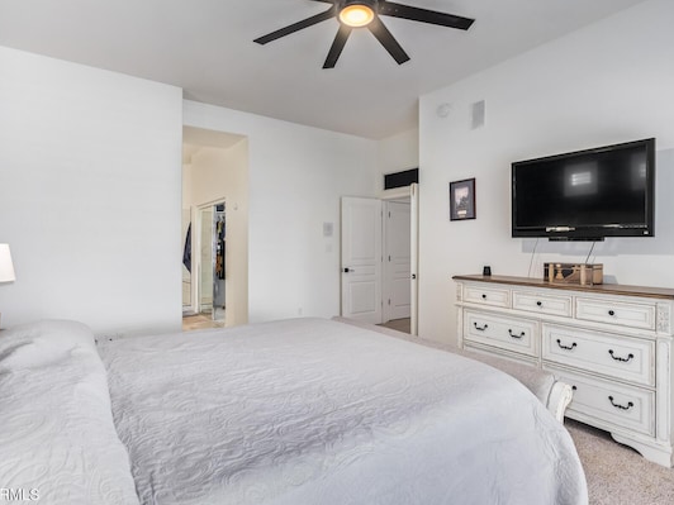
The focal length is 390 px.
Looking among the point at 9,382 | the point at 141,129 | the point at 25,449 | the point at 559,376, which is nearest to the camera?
the point at 25,449

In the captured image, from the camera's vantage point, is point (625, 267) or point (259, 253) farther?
point (259, 253)

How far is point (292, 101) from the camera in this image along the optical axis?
4.43m

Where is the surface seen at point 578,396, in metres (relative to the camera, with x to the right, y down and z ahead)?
(1.60, 0.95, 2.49)

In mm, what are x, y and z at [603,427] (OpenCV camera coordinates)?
(1677, 1097, 2358)

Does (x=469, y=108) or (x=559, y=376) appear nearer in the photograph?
(x=559, y=376)

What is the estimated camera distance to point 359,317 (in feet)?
18.8

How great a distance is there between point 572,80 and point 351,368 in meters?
2.90

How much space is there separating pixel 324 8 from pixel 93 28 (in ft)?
5.85

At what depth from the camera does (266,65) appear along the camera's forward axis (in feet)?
11.6

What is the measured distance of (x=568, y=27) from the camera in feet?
9.30

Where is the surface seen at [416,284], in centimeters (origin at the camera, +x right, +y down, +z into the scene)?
(92, 36, 439)

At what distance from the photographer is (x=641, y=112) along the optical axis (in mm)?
2566

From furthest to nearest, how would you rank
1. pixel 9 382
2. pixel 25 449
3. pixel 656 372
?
pixel 656 372
pixel 9 382
pixel 25 449

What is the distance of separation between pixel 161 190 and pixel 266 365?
301cm

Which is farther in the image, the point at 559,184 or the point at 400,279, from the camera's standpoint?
the point at 400,279

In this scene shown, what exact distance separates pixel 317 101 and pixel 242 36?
1450 mm

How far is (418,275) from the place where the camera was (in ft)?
14.3

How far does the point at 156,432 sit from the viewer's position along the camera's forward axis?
1.10 meters

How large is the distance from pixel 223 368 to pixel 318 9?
8.16ft

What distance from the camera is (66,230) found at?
11.8 ft

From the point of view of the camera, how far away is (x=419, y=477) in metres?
1.10

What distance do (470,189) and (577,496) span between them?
284 cm
